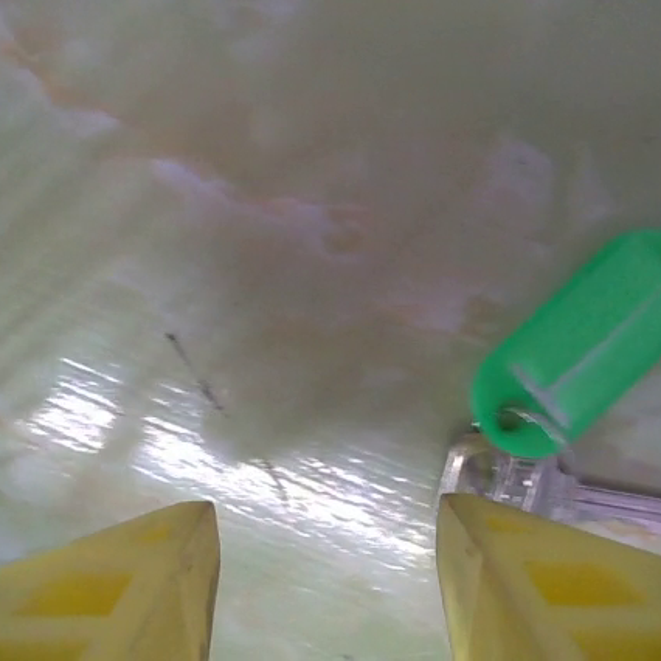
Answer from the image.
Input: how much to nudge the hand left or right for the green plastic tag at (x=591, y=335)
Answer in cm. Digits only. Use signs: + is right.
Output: 4.6
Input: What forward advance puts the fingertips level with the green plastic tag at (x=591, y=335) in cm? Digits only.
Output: 2.3
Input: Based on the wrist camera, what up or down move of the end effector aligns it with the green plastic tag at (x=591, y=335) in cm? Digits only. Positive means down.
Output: -2.1
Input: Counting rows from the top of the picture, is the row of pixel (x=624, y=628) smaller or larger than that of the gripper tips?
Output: larger
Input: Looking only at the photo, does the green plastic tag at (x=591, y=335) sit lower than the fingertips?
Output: no
